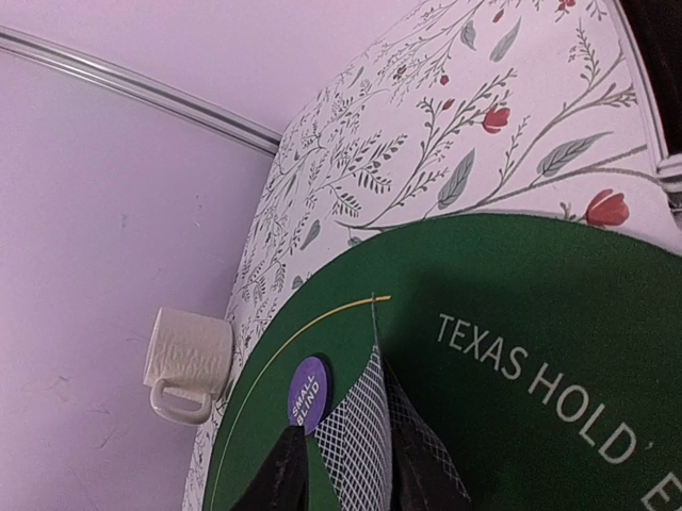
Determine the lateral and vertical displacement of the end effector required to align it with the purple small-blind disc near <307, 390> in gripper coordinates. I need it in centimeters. Go 2.1 centimeters left and 6.6 centimeters down.
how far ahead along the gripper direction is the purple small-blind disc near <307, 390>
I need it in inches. I'd say 3.2 inches.
